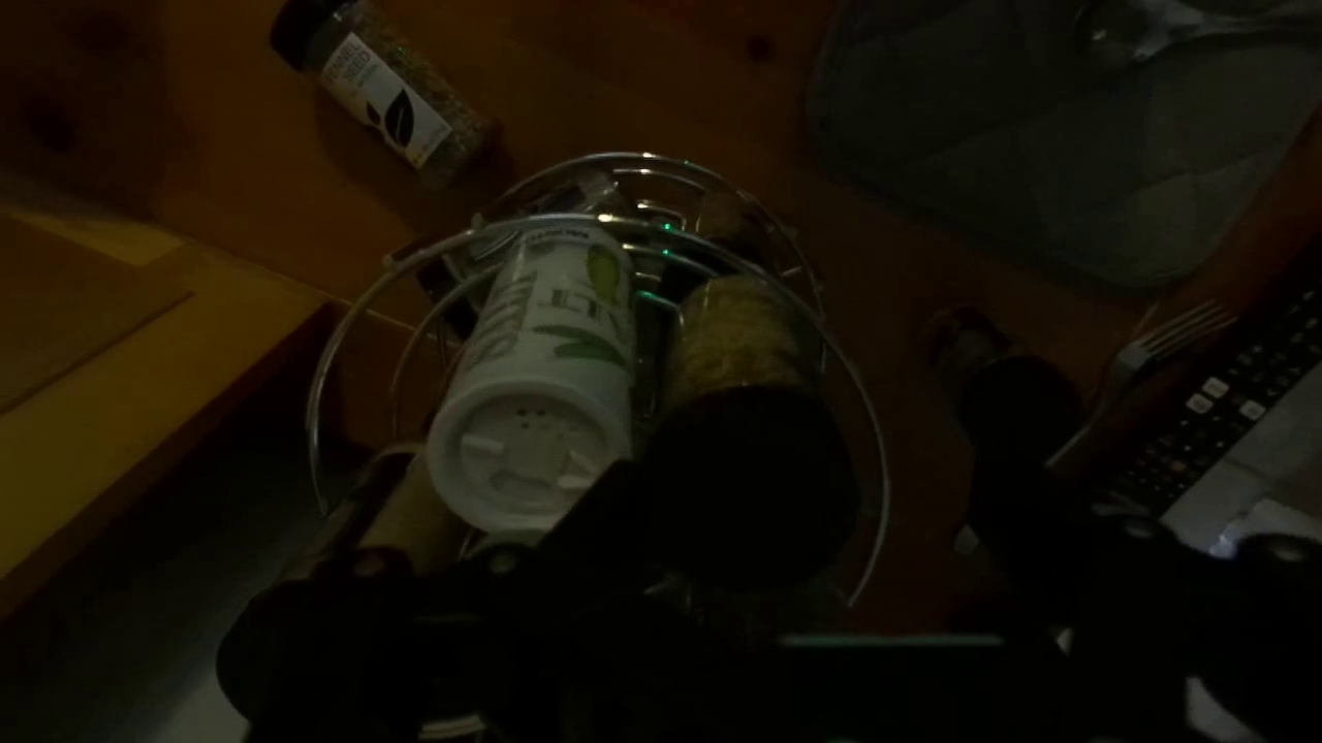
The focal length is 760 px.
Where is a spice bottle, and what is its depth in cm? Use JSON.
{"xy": [337, 42], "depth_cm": 30.4}
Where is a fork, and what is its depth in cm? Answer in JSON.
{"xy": [1204, 321], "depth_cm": 37.0}
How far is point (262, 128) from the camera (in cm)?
36.2
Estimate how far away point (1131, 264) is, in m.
0.360
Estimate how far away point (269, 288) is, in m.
0.382
